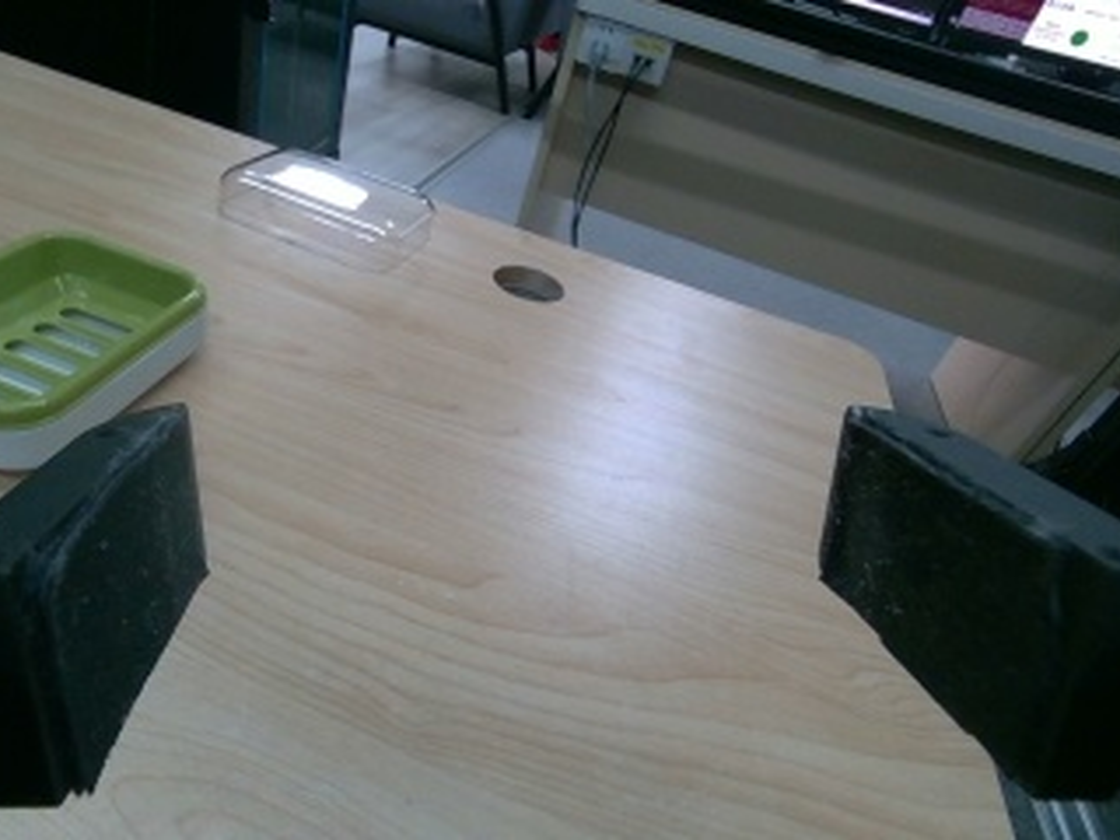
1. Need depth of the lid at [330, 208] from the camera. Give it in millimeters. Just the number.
490
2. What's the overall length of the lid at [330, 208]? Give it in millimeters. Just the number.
134
